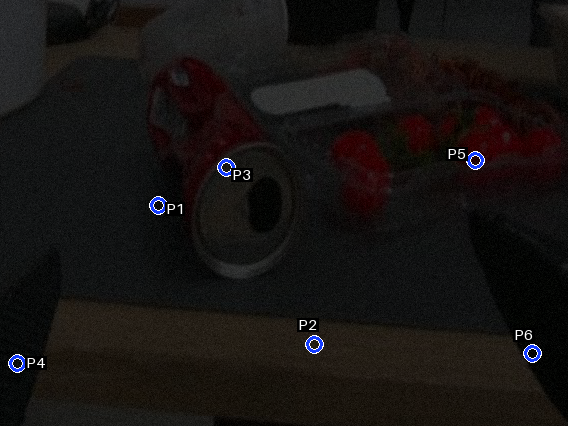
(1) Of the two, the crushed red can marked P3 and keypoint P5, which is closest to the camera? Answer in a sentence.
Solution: When the crushed red can marked P3 and keypoint P5 are compared by distance to the camera, the closer is the crushed red can marked P3.
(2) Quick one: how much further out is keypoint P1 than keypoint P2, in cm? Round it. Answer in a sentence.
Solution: Keypoint P1 is more remote from the camera than keypoint P2 by 8 cm.
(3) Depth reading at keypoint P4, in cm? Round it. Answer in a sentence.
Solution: Looking through the camera, keypoint P4 is about 9 cm away.
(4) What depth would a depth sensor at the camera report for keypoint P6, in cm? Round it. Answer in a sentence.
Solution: From the viewpoint of this photo, keypoint P6 is 11 cm away.
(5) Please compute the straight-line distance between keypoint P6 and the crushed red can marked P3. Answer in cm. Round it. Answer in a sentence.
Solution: Measured in 3D, the distance from keypoint P6 to the crushed red can marked P3 is 14 cm.
